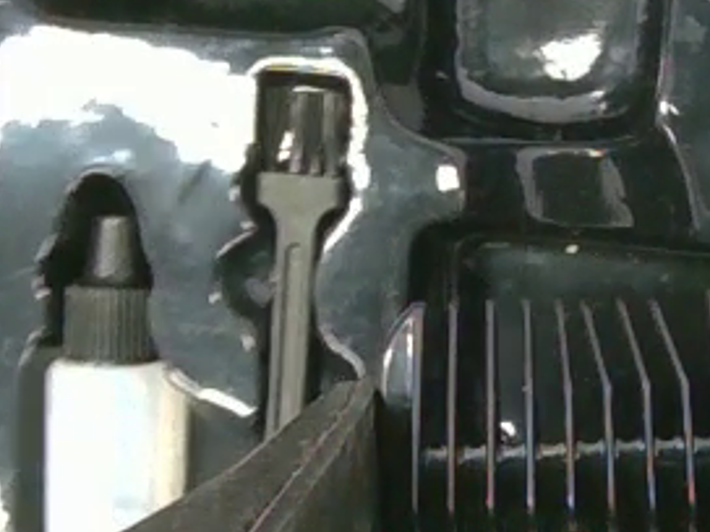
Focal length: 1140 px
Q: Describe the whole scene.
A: A shiny black moulded tray holds a small white bottle with a dark cap, a small brush and a black comb-like piece with long teeth. Bright light reflects off the glossy plastic, and a dark gripper part reaches in from the bottom edge.
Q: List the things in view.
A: Moulded tray, small bottle, brush, comb attachment, gripper part
Q: Tell me the depth offset from the black comb attachment @ 575,447 to the oil bottle @ 108,426. (in cm) No need to be exact. Digits only.
A: 6
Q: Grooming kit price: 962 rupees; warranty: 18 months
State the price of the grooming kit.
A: The grooming kit costs 962 rupees.
Q: how far away is the brush @ 291,238 from the camera in this shot
(in cm) No need to be exact. Digits only.
A: 17
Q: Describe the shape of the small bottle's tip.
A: Tapered, like a blunt cone
